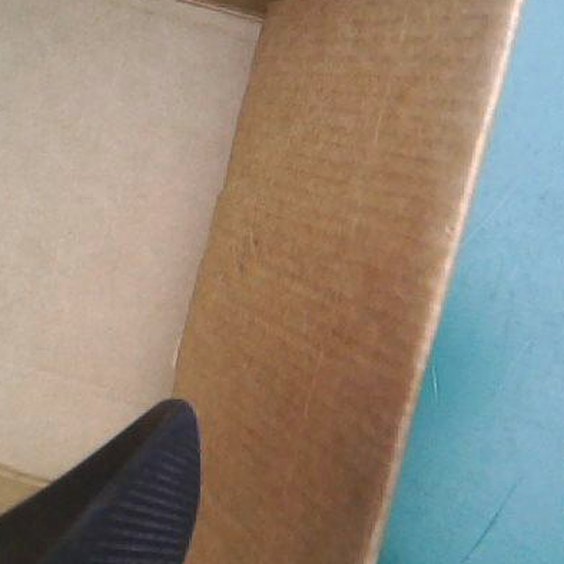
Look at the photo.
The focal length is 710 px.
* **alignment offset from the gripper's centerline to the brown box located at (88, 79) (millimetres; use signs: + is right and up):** [-102, 47]
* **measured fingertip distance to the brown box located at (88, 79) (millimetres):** 188
